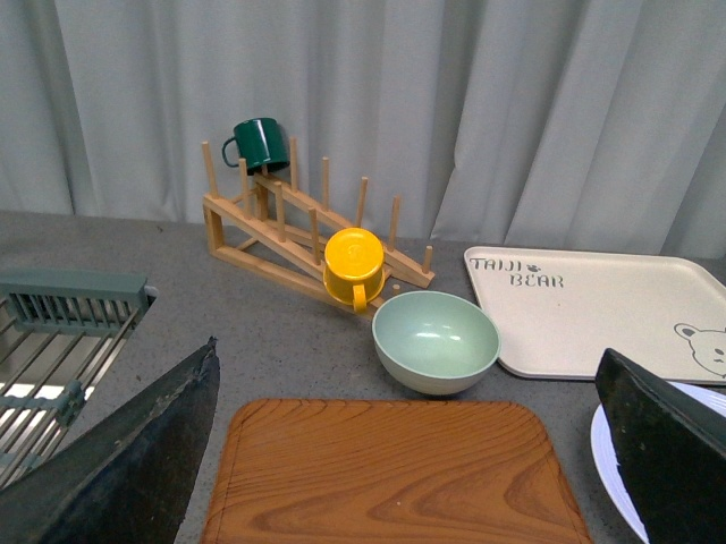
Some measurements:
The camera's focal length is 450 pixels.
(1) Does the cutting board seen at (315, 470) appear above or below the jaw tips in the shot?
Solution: Below
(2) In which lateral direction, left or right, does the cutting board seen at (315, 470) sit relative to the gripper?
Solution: Left
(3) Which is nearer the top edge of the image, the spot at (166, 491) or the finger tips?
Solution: The finger tips
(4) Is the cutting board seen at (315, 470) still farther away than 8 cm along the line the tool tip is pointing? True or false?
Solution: True
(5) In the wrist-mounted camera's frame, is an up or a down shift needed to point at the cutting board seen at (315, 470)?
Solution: Down
